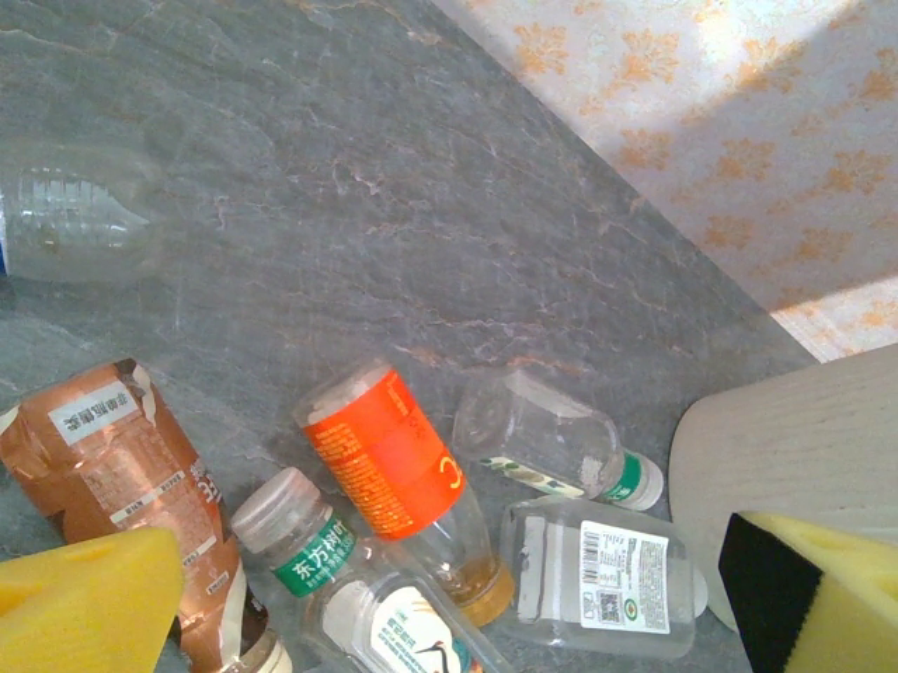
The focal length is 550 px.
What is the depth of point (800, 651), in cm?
7.3
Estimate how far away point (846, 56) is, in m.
0.429
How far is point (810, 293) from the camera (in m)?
0.637
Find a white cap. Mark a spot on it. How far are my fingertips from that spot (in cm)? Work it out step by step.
Where the fingertips would meet: pixel (449, 542), depth ≈ 9.4 cm
White cap: pixel (272, 512), depth ≈ 24.9 cm
Forward = object depth - fingertip depth = 24.9 - 9.4 = 15.5 cm
Right of the fingertips ≈ -7.8 cm
Down from the fingertips ≈ 4.4 cm
Straight-line distance = √(forward² + right² + down²) = √(15.5² + (-7.8)² + 4.4²) = 17.9 cm
